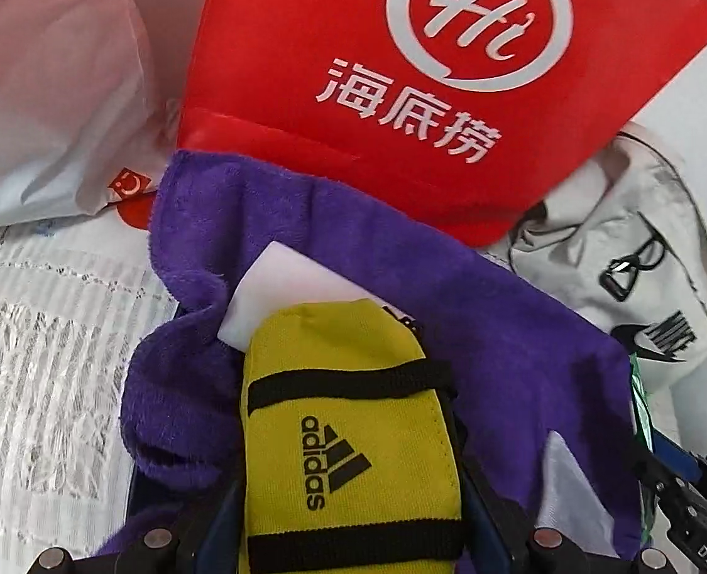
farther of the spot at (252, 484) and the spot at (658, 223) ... the spot at (658, 223)
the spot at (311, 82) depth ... 0.170m
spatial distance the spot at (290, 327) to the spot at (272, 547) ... 0.066m
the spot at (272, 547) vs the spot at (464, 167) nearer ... the spot at (272, 547)
